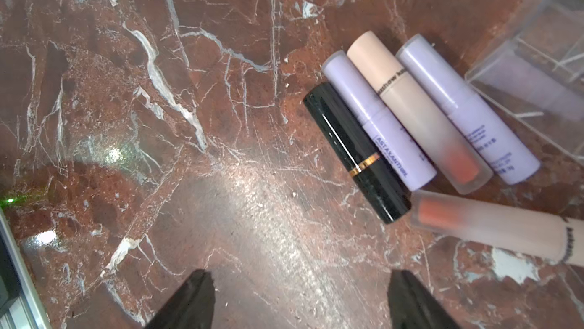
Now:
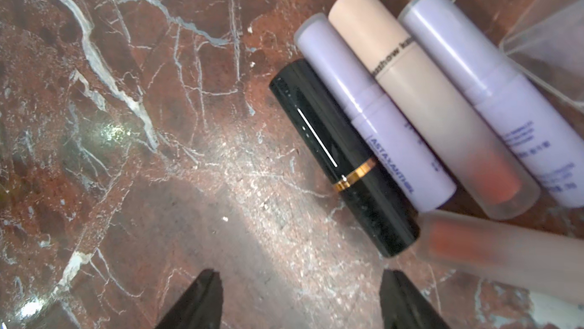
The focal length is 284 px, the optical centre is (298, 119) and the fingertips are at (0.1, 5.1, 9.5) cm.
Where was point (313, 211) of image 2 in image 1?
[331, 196]
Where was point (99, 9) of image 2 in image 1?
[164, 40]
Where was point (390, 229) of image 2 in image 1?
[390, 202]
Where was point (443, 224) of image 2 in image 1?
[428, 199]
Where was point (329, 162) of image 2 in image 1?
[346, 154]
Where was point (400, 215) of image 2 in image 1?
[397, 192]
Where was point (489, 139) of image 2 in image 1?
[458, 138]
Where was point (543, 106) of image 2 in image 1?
[491, 115]
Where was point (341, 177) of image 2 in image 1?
[355, 165]
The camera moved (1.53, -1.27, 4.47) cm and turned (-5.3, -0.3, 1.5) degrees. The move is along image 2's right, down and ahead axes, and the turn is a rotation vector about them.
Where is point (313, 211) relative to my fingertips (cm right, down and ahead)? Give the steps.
Same point in image 1: (331, 196)
Lens distortion: small
With the camera's turn undone = (331, 196) rotated by (5.3, 0.3, -1.5) degrees = (333, 168)
Disparity in y = 168 − 211 = -43 px
Pixels from centre = 168 − 119 = 49 px
Depth = (focal length × move down − pixels from centre × move ahead) ÷ disparity = (284 × (-1.27) − 49 × 4.47) ÷ (-43) = (-360.68 − 219.03) ÷ (-43) = -579.71 ÷ (-43) = 13.5 cm
Right of the camera ≈ 0.7 cm
Down from the camera ≈ 4.1 cm
Offset = (right, down, depth) − fingertips = (0.7, 4.1, 13.5) − (0.1, 5.1, 9.5) = (0.6, -1.0, 4.0) cm
Would closing now pinch that exact spot? no
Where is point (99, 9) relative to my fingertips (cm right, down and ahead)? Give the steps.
Same point in image 1: (164, 40)
Lens distortion: small
With the camera's turn undone = (164, 40) rotated by (5.3, 0.3, -1.5) degrees = (159, 15)
Disparity in x = 159 − 99 = 60 px
Pixels from centre = 159 − 298 = -139 px
Depth = (focal length × move right − pixels from centre × move ahead) ÷ disparity = (284 × 1.53 − (-139) × 4.47) ÷ 60 = (434.52 − (-621.33)) ÷ 60 = 1055.85 ÷ 60 = 17.6 cm
Right of the camera ≈ -12.3 cm
Down from the camera ≈ -6.4 cm
Offset = (right, down, depth) − fingertips = (-12.3, -6.4, 17.6) − (0.1, 5.1, 9.5) = (-12.4, -11.5, 8.1) cm
Would closing now pinch that exact spot? no
